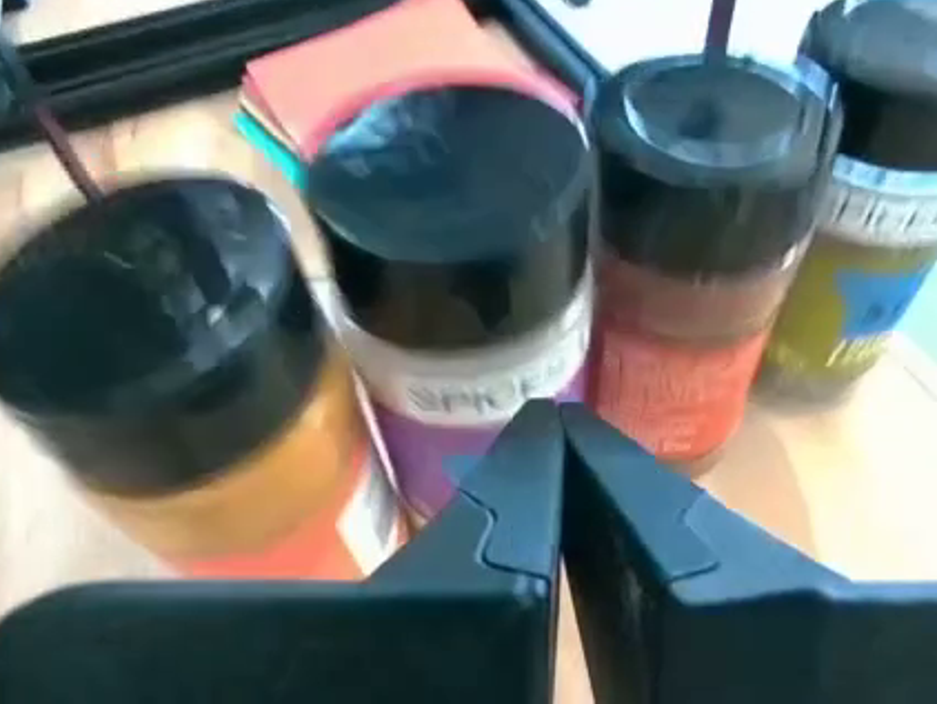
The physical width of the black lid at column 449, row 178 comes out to 0.038 metres.
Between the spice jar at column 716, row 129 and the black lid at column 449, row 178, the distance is 0.048 metres.
